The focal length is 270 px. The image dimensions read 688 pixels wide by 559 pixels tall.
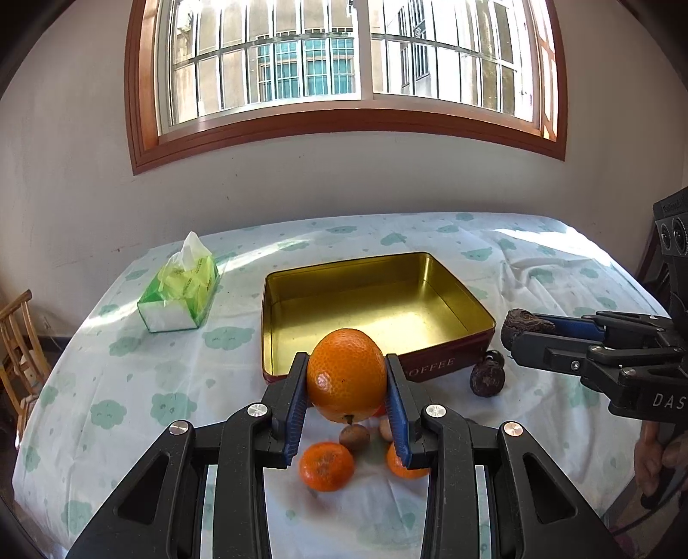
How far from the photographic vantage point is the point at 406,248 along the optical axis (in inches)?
19.47

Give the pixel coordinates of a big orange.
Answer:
(346, 375)

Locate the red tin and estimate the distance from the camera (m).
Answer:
(447,365), 0.246 m

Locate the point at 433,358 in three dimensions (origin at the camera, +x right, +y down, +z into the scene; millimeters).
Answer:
(82, 63, 233)

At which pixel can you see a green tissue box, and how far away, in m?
(180,295), 0.305 m

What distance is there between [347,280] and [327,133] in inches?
19.13

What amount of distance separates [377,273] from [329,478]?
0.284 m

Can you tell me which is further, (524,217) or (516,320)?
(524,217)

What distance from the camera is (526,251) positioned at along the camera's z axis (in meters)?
0.489

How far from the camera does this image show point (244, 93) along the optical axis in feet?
2.267

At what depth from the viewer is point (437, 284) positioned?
367mm

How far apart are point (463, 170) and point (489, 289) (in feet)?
1.692

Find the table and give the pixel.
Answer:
[107, 379]

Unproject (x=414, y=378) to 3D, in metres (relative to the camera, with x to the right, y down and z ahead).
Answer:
(0.068, 0.085, 0.244)

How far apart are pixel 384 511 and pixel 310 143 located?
764 millimetres

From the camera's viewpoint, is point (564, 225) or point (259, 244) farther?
point (564, 225)

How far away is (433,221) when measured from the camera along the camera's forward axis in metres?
0.625

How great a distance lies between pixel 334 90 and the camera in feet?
2.334

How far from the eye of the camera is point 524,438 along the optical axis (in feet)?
0.190

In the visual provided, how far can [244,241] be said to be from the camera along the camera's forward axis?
0.553 m
